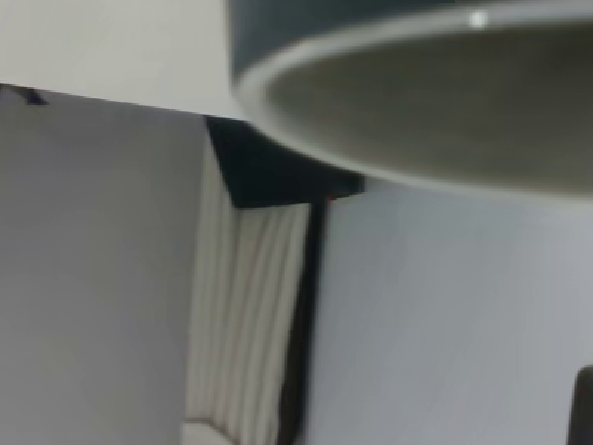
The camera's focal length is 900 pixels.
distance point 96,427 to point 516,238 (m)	0.9
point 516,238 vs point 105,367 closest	point 516,238
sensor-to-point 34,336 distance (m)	1.4
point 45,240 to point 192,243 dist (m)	0.2
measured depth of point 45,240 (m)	1.5
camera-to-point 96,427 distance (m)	1.5
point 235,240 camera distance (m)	1.3
